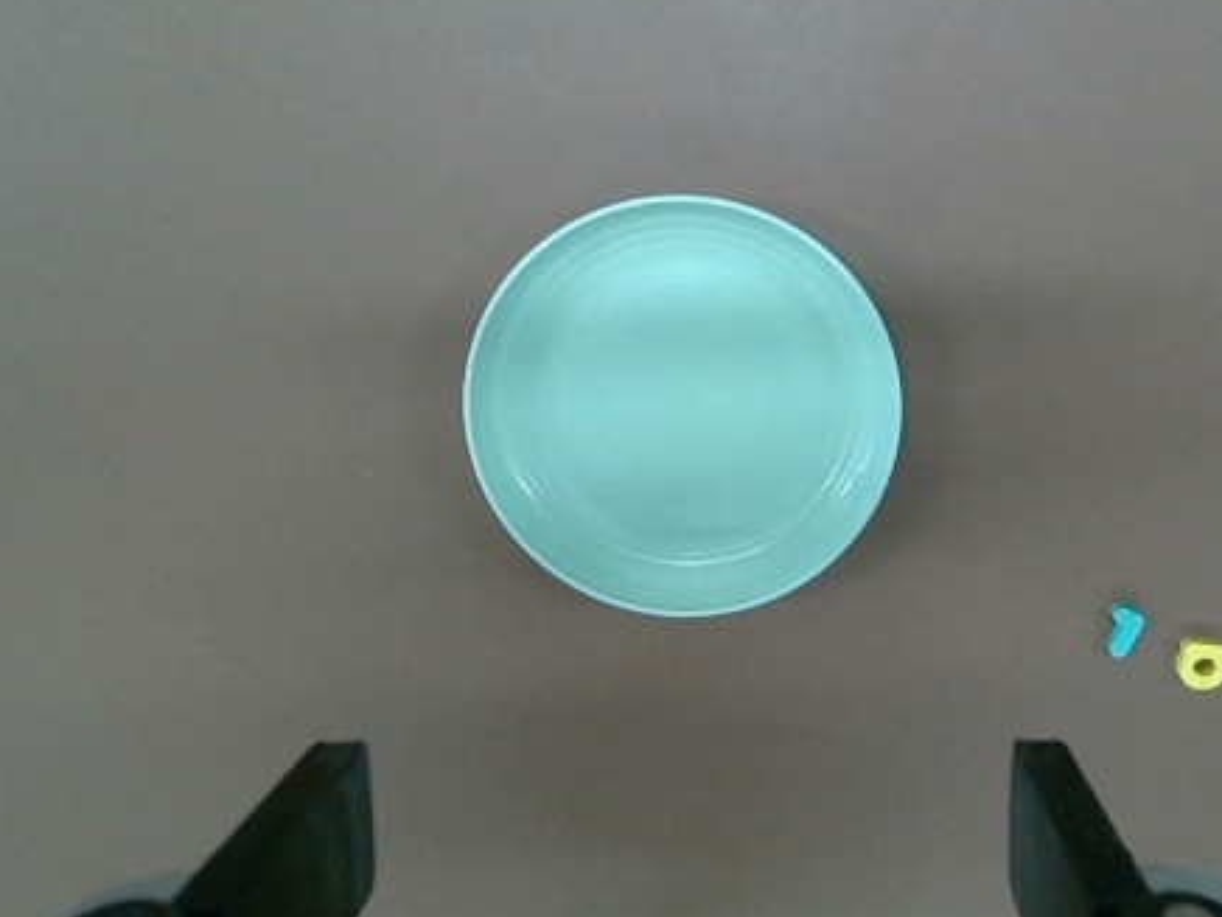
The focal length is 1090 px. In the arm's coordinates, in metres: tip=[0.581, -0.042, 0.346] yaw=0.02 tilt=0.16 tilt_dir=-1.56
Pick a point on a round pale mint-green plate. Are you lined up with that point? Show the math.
Round pale mint-green plate: pixel (682, 399)
Where the gripper would land: (740, 307)
Error right in the picture ≈ -0.028 m
Error up in the picture ≈ -0.043 m
Picture right, in the arm's axes = (cos(yaw), sin(yaw)) = (cos(0.02), sin(0.02)) = (1.000, 0.020)
Picture up, in the arm's axes = (-sin(yaw), cos(yaw)) = (-0.020, 1.000)
Move = error right · picture right + error up · picture up = -0.028 · (1.000, 0.020) + (-0.043) · (-0.020, 1.000) = (-0.027, -0.044) m
Goal = tip + move = (0.581, -0.042) + (-0.027, -0.044) = (0.554, -0.086) m
Length of the move = √((-0.027)² + (-0.044)²) = 0.052 m
Lined up (within 0.02 m)? 0.052 ≥ 0.02, so no
